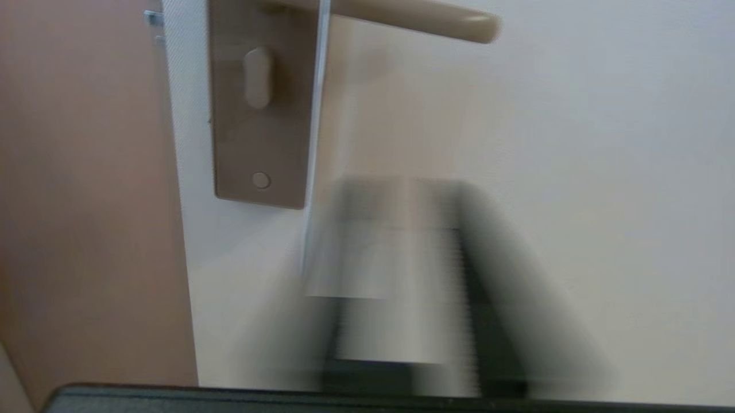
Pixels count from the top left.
> Verify: the spot at pixel column 60, row 97 has smaller depth from the camera than the spot at pixel column 668, row 190.
nope
> How far away from the viewer does the spot at pixel column 548, row 145 sit in cm? Just the number.
26.1
> distance from camera to the spot at pixel column 615, row 311 in cm? Just the number.
33.2
> What's the depth of the spot at pixel column 426, row 133 in this frame in cm? Just the number.
26.2
> Range to the spot at pixel column 625, row 264 in cm? Just the number.
30.7
> The spot at pixel column 60, row 97 is how far from the spot at pixel column 426, row 133 in cm? Just the number.
35.5
> Quick check: how far is the spot at pixel column 548, row 145 from the spot at pixel column 615, row 311 in cm? Just the number.
18.2
> How far does the camera sit from the spot at pixel column 588, row 128 in cm? Just the number.
25.3
